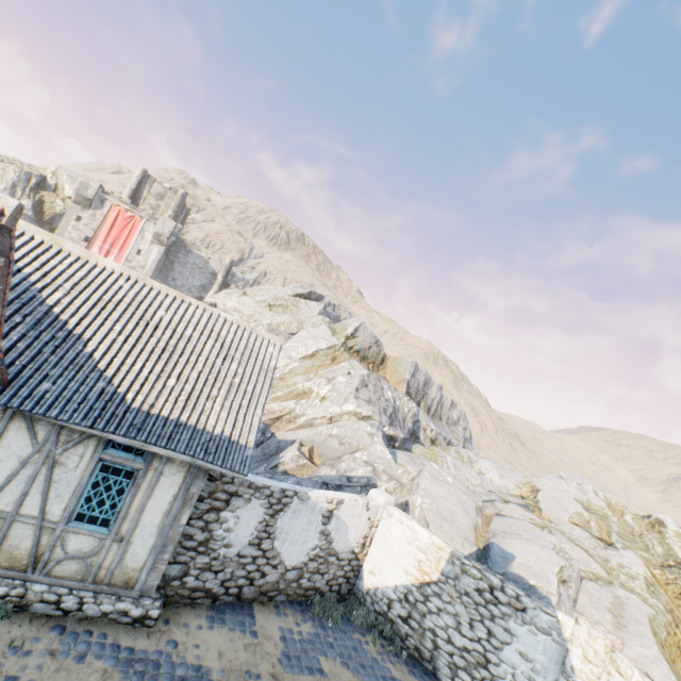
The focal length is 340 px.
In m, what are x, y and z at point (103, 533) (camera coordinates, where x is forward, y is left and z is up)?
(6.64, 4.61, -3.76)

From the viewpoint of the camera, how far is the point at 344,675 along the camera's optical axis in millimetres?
7707

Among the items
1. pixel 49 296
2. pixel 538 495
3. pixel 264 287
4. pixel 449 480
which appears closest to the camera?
pixel 49 296

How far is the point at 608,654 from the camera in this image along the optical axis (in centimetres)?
738

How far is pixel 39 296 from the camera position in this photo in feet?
23.2

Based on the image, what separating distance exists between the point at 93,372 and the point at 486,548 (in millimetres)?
12363

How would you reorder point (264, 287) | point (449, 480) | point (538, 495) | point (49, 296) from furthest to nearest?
1. point (264, 287)
2. point (538, 495)
3. point (449, 480)
4. point (49, 296)

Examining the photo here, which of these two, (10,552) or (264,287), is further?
(264,287)

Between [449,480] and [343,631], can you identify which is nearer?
[343,631]

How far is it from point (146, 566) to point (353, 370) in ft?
73.0

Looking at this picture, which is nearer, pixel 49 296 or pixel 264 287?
pixel 49 296

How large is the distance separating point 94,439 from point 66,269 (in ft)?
13.0

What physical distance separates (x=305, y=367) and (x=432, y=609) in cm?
2179

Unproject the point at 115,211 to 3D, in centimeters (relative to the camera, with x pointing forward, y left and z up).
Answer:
(3475, 2297, 1319)

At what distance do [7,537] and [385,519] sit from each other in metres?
8.99

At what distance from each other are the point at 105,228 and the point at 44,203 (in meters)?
7.10

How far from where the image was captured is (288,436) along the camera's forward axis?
1925 cm

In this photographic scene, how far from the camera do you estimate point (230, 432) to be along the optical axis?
7.48 m

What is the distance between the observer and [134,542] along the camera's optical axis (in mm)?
6848

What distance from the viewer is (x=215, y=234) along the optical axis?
78750 mm

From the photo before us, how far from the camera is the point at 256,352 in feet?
29.9

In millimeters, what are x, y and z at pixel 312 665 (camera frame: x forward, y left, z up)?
(7590, 629, -7246)

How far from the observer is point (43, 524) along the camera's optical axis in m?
6.30
